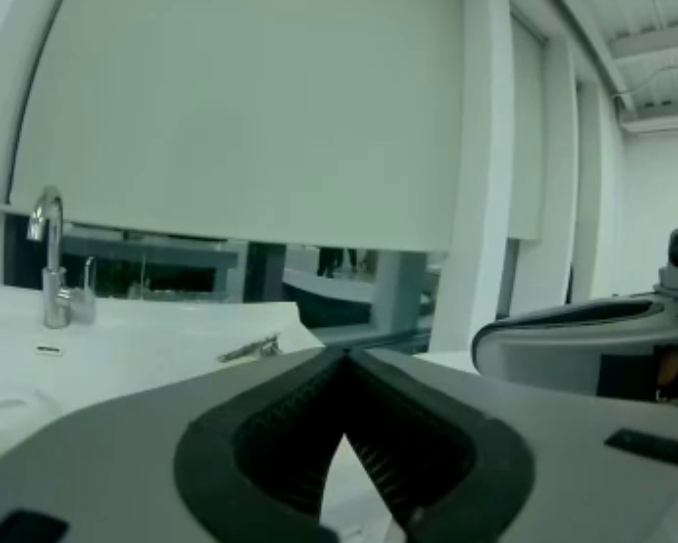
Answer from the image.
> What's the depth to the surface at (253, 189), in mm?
778 mm
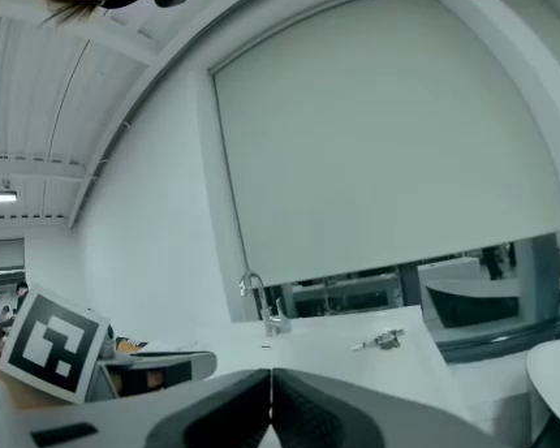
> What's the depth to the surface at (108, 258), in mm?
1626 mm
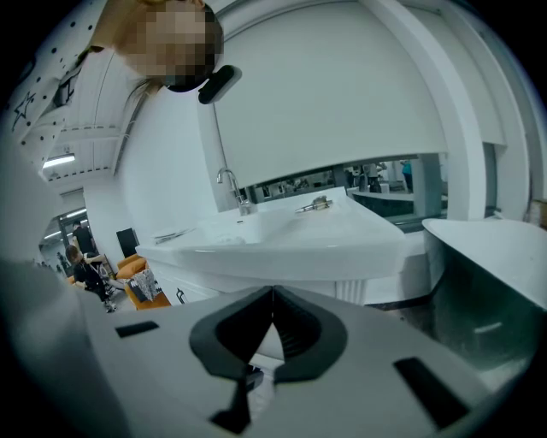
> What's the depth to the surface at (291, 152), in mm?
716 mm
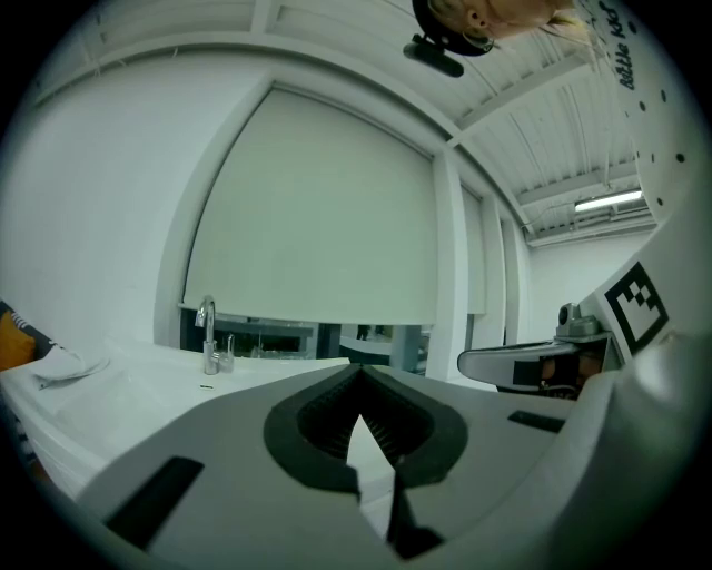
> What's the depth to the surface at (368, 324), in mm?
934 mm
